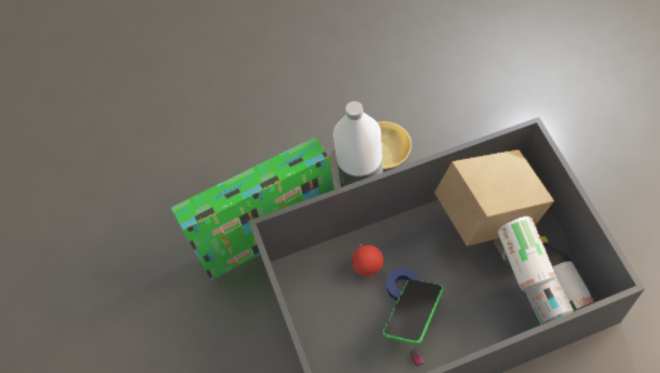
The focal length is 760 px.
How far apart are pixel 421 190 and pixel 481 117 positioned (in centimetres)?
27.7

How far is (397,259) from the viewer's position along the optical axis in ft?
5.02

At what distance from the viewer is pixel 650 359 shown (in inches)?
54.30

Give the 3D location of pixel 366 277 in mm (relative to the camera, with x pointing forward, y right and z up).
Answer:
(1517, 73, -182)

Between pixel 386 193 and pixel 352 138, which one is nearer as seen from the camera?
pixel 352 138

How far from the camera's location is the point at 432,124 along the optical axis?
169.6 cm

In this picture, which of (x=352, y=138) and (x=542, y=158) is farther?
(x=542, y=158)

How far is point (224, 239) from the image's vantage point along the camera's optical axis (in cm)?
145.4

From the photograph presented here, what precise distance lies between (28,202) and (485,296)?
0.98 m

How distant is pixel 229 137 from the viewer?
1724 millimetres

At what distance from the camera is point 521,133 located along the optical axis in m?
1.49

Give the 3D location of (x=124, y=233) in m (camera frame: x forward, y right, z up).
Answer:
(1.621, -0.425, -0.099)

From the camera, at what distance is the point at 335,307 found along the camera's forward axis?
1490 mm

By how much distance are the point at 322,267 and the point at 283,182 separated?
0.23 metres

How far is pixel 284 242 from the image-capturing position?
4.948ft

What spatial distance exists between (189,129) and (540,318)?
2.879 ft
